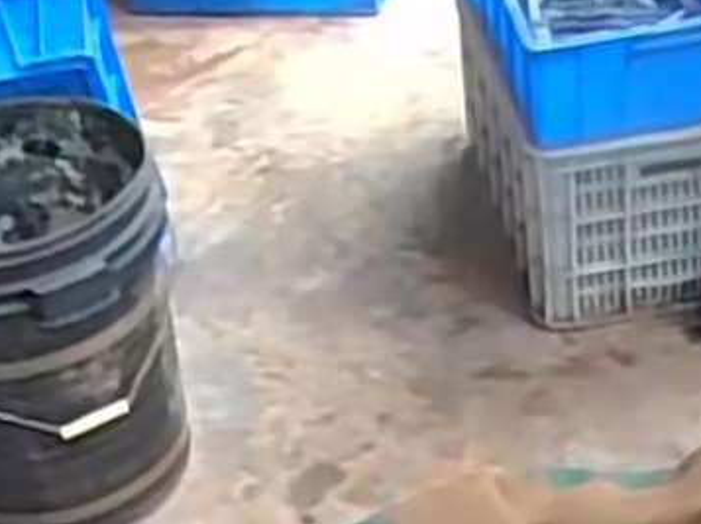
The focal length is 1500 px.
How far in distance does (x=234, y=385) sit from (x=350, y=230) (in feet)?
1.653

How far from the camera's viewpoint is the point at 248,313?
7.405 feet

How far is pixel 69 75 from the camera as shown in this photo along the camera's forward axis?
1898 millimetres

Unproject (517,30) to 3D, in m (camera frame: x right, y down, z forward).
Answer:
(0.219, -0.304, 1.974)

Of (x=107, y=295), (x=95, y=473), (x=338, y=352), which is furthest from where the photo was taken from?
(x=338, y=352)

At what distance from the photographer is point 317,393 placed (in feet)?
6.705

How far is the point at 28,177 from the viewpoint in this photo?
6.415 feet

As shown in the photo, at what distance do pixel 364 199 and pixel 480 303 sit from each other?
390 millimetres

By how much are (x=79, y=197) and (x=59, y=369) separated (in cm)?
32.3

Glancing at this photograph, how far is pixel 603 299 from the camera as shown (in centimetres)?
208.7

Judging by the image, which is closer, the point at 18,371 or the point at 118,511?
the point at 18,371

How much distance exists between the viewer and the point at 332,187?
2611mm

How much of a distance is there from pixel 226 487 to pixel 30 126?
531 millimetres

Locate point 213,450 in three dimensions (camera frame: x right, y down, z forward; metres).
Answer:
(-0.182, 0.249, 1.983)

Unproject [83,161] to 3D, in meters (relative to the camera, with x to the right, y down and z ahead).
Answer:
(-0.348, -0.130, 1.957)

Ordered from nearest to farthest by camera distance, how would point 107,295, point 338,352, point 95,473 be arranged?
point 107,295
point 95,473
point 338,352

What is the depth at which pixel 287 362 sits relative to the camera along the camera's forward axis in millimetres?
2143

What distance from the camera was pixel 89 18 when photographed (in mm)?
1936

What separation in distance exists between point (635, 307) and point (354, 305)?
0.448m

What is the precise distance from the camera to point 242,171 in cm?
264.7

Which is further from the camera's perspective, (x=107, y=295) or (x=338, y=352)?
(x=338, y=352)

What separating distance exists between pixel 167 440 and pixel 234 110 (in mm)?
1154

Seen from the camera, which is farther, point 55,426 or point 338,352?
point 338,352
